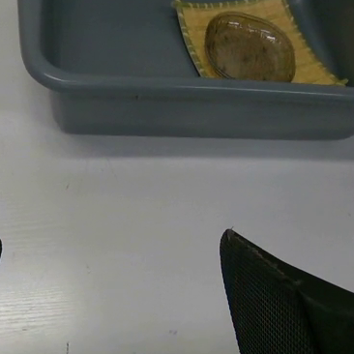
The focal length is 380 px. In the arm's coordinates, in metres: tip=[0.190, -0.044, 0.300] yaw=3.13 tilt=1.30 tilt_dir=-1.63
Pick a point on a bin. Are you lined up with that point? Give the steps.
Bin: at (201, 116)
Where the gripper would land if lowered vertically: (70, 312)
Error right in the image ≈ 0.135 m
Error up in the image ≈ 0.220 m
Image right, in the arm's axes = (cos(yaw), sin(yaw)) = (cos(3.13), sin(3.13)) = (-1.000, 0.012)
Image up, in the arm's axes = (-sin(yaw), cos(yaw)) = (-0.012, -1.000)
Move = error right × image right + error up × image up = 0.135 × (-1.000, 0.012) + 0.220 × (-0.012, -1.000) = (-0.138, -0.218) m
New position = tip + move = (0.190, -0.044) + (-0.138, -0.218) = (0.052, -0.262) m
Length of the move = √((-0.138)² + (-0.218)²) = 0.258 m
Lined up (within 0.02 m)? 0.258 ≥ 0.02, so no
